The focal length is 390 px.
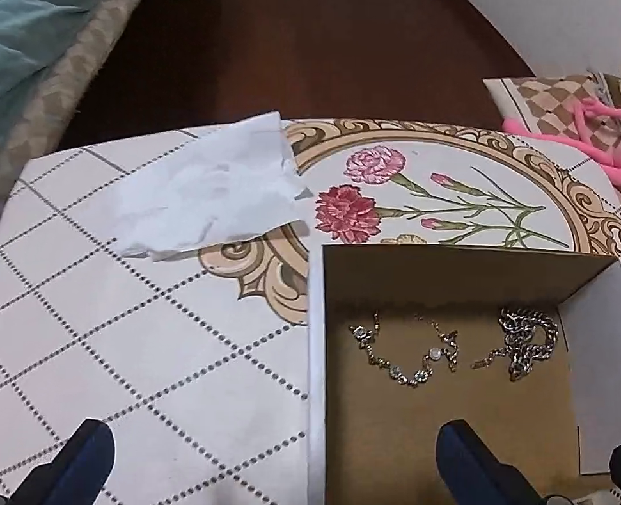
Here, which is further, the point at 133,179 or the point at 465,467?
the point at 133,179

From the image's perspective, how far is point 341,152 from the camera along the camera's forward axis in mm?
295

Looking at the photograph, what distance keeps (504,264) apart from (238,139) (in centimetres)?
19.7

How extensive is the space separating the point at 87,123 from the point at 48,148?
29.44 inches

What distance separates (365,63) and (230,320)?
112.6 cm

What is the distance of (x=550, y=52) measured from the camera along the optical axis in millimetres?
934

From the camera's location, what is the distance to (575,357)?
8.16 inches

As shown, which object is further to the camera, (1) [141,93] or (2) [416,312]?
(1) [141,93]

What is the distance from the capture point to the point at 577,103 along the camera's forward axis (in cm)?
68.9

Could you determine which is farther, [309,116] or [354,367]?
[309,116]

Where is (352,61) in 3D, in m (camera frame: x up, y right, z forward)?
(0.605, 0.142, 1.131)

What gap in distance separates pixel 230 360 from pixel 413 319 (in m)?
0.109

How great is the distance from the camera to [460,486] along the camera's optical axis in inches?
3.43

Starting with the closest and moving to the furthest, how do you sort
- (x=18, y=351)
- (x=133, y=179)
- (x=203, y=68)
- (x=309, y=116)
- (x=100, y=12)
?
(x=18, y=351) < (x=133, y=179) < (x=100, y=12) < (x=309, y=116) < (x=203, y=68)

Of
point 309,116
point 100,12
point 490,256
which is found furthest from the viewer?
point 309,116

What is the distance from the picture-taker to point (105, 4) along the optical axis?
503 millimetres

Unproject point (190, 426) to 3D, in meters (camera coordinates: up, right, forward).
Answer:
(-0.094, -0.065, 0.192)

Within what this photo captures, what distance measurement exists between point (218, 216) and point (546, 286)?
211mm

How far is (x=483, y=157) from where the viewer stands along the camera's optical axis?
0.301 meters

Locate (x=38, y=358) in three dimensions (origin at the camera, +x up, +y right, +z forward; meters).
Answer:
(-0.065, -0.179, 0.206)

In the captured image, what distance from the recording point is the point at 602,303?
18.6cm

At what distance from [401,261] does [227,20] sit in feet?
4.787

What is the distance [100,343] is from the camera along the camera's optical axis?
0.702 ft
